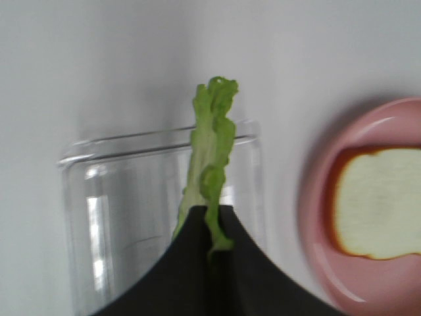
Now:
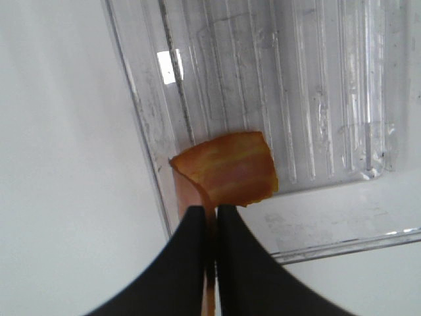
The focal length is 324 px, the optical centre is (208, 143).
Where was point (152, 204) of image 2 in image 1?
out of view
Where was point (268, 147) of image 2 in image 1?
out of view
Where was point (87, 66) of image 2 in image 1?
[42, 273]
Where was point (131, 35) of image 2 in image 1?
[78, 251]
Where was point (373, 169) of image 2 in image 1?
out of view
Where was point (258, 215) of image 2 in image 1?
out of view
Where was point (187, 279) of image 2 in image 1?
on the gripper
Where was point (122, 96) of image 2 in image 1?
[65, 293]
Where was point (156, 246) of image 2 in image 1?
out of view
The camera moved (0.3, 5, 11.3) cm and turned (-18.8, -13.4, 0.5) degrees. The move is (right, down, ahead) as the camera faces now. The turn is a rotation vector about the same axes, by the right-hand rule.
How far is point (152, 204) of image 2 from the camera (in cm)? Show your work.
In image 1: out of view, so can't triangulate
Estimated depth ≈ 19.8 cm
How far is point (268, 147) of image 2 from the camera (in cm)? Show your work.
In image 1: out of view, so can't triangulate
Estimated depth ≈ 18.7 cm
